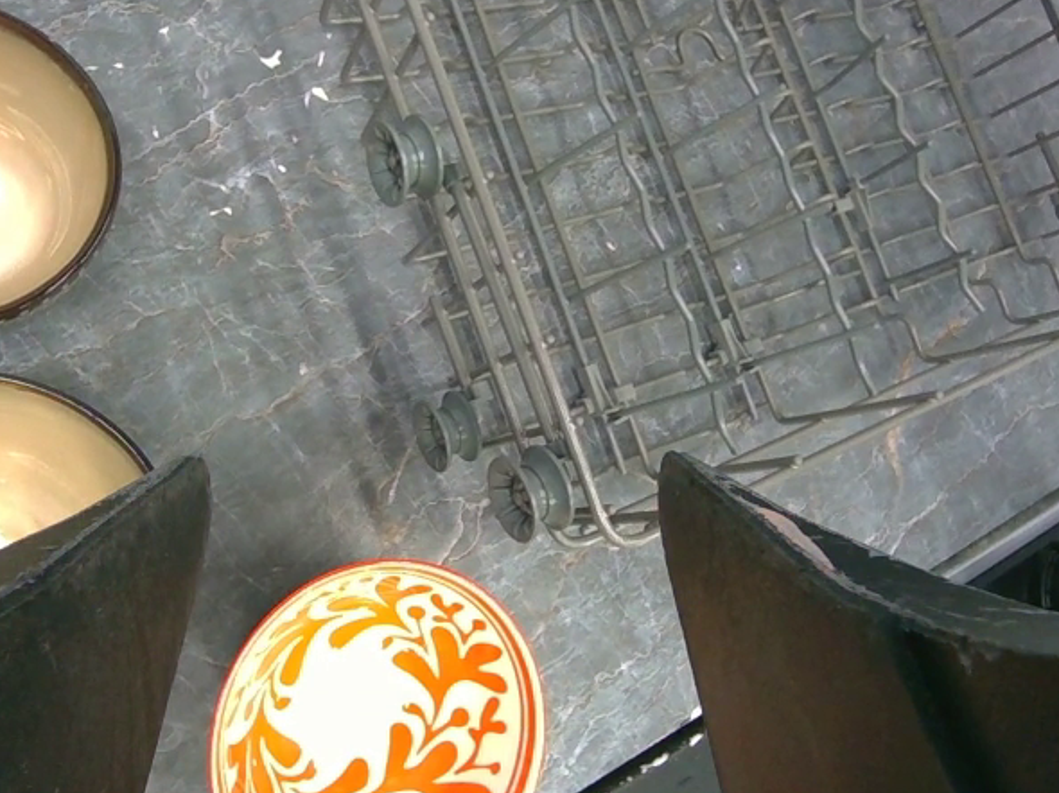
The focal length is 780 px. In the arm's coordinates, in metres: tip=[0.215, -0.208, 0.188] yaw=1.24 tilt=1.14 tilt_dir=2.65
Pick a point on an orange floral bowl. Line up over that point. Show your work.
Orange floral bowl: at (379, 705)
Where the gripper would land: (286, 521)
Error right in the image ≈ 0.036 m
Error up in the image ≈ -0.070 m
Image right, in the arm's axes = (cos(yaw), sin(yaw)) = (cos(1.24), sin(1.24)) = (0.325, 0.946)
Image up, in the arm's axes = (-sin(yaw), cos(yaw)) = (-0.946, 0.325)
Move = error right · image right + error up · image up = 0.036 · (0.325, 0.946) + (-0.070) · (-0.946, 0.325) = (0.078, 0.011) m
Target = tip + move = (0.215, -0.208) + (0.078, 0.011) = (0.293, -0.197) m
Length of the move = √(0.078² + 0.011²) = 0.079 m
Lined up to begin with (within 0.02 m)? 0.079 ≥ 0.02, so no
